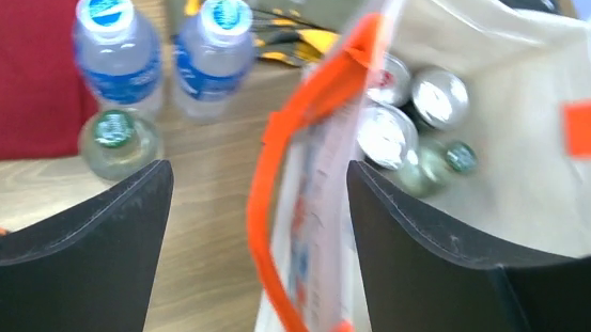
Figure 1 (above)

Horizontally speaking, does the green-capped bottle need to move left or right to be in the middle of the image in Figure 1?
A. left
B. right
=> B.
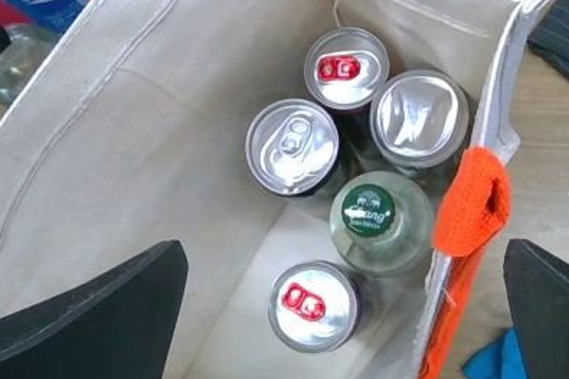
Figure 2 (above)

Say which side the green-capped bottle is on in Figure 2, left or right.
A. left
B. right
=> B.
